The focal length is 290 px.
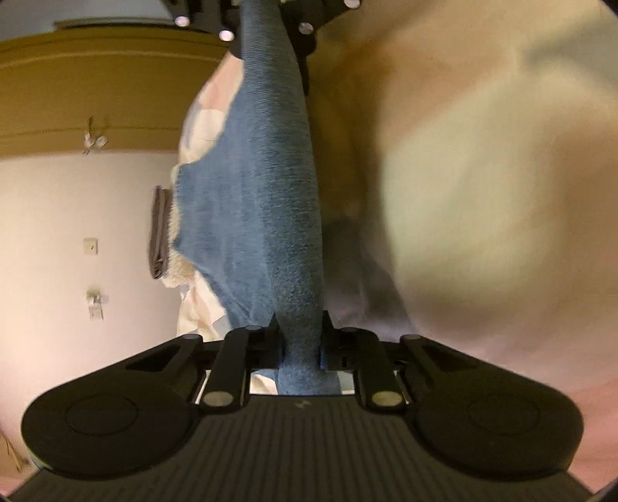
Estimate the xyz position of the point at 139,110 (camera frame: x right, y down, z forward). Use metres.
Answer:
(-0.867, -0.717, 1.232)

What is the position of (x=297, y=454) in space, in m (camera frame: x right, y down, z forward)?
(-0.001, 0.040, 0.045)

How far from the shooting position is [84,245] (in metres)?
1.342

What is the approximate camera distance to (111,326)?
146.1cm

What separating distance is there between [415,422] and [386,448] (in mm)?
10

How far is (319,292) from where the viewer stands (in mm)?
114

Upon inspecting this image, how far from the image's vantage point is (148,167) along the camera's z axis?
1.501 metres

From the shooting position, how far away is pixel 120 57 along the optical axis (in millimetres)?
1053

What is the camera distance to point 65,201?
124.4 cm

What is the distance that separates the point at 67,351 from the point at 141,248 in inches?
34.77

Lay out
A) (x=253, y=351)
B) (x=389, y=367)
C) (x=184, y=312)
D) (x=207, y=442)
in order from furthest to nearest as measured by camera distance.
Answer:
(x=184, y=312)
(x=253, y=351)
(x=389, y=367)
(x=207, y=442)

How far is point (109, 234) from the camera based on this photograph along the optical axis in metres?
1.424

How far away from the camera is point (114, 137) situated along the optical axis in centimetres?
118.8

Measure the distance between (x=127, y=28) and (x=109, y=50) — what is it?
0.183 meters

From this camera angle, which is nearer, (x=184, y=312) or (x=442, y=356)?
(x=442, y=356)

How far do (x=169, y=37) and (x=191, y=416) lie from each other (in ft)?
6.094

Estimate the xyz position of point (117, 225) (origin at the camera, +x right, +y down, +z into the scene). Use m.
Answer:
(-1.087, -0.119, 1.446)

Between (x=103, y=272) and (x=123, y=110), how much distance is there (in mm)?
932

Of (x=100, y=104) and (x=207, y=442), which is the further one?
(x=100, y=104)

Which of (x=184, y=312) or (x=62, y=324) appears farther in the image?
(x=62, y=324)

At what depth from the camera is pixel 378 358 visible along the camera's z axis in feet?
0.259

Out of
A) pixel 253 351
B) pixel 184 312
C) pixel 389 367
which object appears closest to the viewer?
pixel 389 367

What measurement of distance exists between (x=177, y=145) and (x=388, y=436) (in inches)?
63.03
